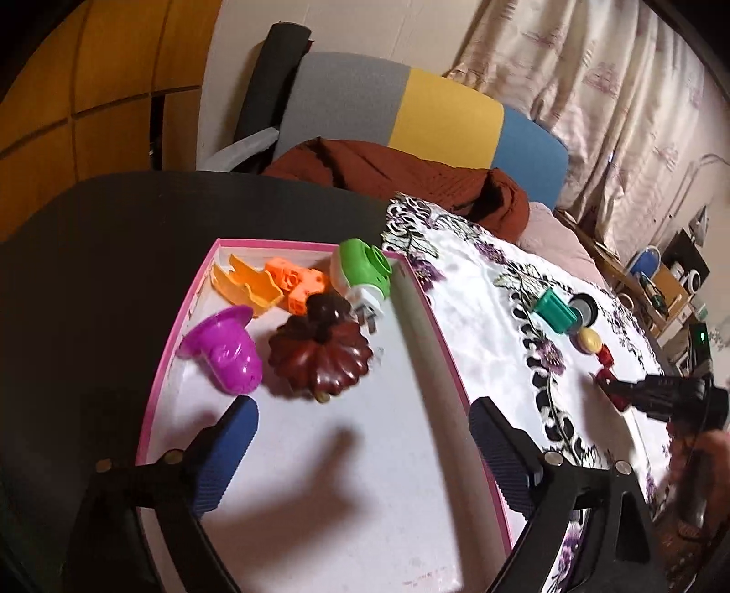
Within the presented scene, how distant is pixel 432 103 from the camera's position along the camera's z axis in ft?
2.405

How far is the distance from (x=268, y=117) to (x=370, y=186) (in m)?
0.604

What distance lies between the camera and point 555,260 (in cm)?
63.9

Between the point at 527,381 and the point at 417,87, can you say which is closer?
the point at 527,381

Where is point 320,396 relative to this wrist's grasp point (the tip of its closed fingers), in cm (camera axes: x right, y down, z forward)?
(-2.7, 1.5, 4.4)

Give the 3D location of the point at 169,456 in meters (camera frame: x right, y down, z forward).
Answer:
(-0.057, 0.041, 0.061)

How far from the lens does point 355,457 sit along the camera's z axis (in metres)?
0.157

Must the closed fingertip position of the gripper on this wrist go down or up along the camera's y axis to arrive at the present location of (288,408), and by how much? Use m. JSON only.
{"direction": "down", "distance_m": 0.022}

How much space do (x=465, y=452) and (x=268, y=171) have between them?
0.799m

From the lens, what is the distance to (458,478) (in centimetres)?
15.5

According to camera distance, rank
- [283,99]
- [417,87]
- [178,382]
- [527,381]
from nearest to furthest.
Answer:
1. [178,382]
2. [527,381]
3. [417,87]
4. [283,99]

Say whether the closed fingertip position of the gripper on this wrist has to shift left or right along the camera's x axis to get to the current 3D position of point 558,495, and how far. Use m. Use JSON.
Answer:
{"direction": "right", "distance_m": 0.051}

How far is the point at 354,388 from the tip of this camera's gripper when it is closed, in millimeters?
63

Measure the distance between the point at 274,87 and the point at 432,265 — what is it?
98.3 cm

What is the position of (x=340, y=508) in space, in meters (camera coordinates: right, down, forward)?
(-0.013, 0.107, 0.132)

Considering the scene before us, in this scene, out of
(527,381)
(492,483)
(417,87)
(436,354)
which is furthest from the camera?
(417,87)

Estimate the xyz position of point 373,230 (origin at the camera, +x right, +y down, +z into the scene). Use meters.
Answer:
(0.015, -0.118, 0.361)

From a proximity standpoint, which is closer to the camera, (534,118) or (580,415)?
(580,415)

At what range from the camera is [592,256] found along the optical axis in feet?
2.948

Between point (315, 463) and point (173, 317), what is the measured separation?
0.531 feet

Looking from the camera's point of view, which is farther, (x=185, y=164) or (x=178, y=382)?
(x=185, y=164)

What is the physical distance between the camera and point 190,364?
0.561 ft

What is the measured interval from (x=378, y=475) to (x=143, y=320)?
0.712 feet

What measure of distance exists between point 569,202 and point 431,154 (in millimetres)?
879

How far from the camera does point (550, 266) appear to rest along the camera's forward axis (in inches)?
19.85

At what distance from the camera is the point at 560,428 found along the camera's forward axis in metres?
0.207

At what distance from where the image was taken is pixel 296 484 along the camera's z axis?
13.6 centimetres
